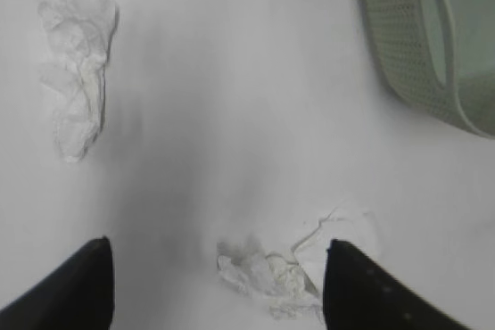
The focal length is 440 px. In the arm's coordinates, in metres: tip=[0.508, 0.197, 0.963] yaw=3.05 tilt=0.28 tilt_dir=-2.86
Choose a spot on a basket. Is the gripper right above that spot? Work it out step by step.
Basket: at (454, 61)
Spot straight below the gripper: (140, 130)
Offset right in the image ≈ 0.158 m
Offset up in the image ≈ 0.050 m
Image right, in the arm's axes = (cos(yaw), sin(yaw)) = (cos(3.05), sin(3.05)) = (-0.996, 0.091)
Image up, in the arm's axes = (-sin(yaw), cos(yaw)) = (-0.091, -0.996)
Move = offset right × image right + offset up × image up = 0.158 × (-0.996, 0.091) + 0.050 × (-0.091, -0.996) = (-0.162, -0.035) m
Goal = tip + move = (0.508, 0.197) + (-0.162, -0.035) = (0.346, 0.162) m
Distance to move = √((-0.162)² + (-0.035)²) = 0.166 m
Lined up (within 0.02 m)? 0.166 ≥ 0.02, so no
